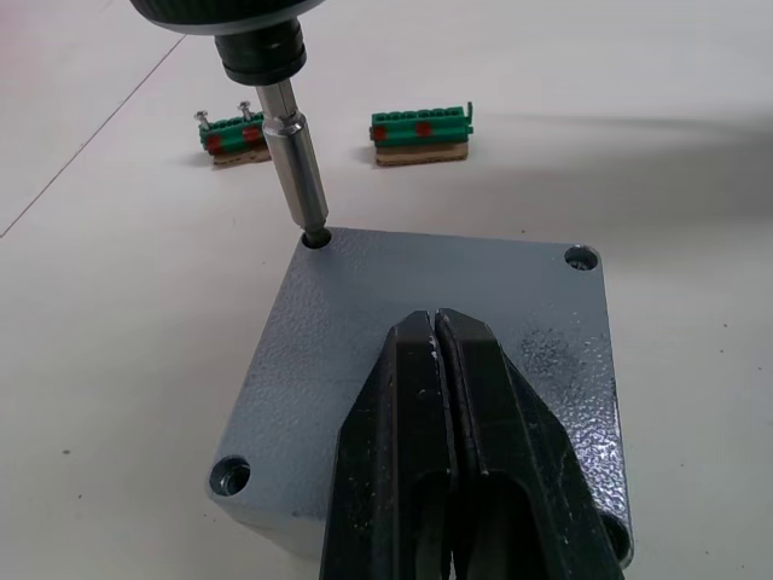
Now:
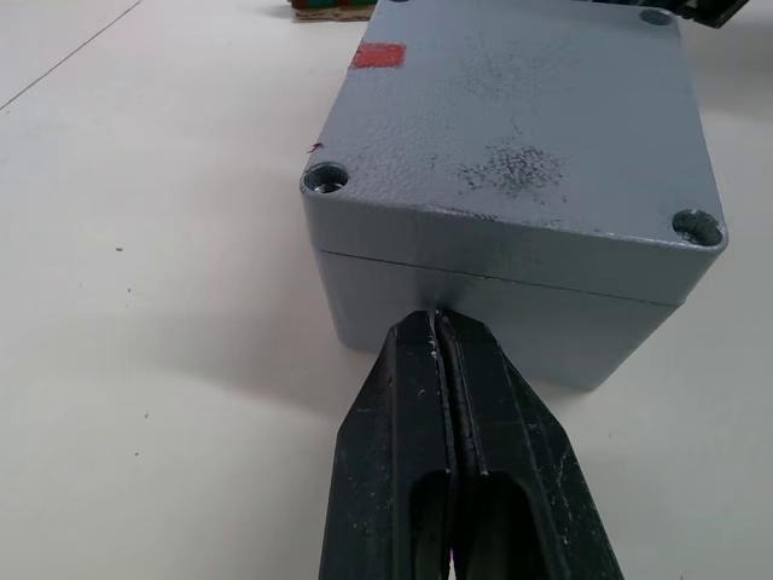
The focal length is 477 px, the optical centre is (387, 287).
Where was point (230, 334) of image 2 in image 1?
[184, 525]
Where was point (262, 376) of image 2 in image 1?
[219, 566]
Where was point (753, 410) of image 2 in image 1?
[661, 520]
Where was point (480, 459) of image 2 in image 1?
on the gripper
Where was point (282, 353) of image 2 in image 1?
[234, 538]
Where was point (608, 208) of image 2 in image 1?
hidden
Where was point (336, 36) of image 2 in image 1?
[254, 177]
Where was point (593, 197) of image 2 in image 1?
hidden
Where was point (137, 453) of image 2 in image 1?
out of view
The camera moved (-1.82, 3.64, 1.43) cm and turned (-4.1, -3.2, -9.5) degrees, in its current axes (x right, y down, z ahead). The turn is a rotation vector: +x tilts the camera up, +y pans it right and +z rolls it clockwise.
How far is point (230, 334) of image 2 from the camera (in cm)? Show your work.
In image 1: (184, 525)
Lens distortion: small
With the camera's turn undone = (184, 525) rotated by (4.1, 3.2, 9.5) degrees = (189, 447)
Shift in y = 447 - 334 = 113 px
Pixels from centre = 447 - 287 = 160 px
Depth = (focal length * move down - pixels from centre * move ahead) / shift = (477 * 3.64 - 160 * 1.43) / 113 = (1736.28 - 228.8) / 113 = 1507.48 / 113 = 13.3 cm
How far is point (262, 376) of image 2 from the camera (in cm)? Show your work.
In image 1: (219, 566)
Lens distortion: small
With the camera's turn undone = (219, 566) rotated by (4.1, 3.2, 9.5) degrees = (215, 490)
Shift in y = 490 - 376 = 114 px
Pixels from centre = 490 - 287 = 203 px
Depth = (focal length * move down - pixels from centre * move ahead) / shift = (477 * 3.64 - 203 * 1.43) / 114 = (1736.28 - 290.29) / 114 = 1445.99 / 114 = 12.7 cm
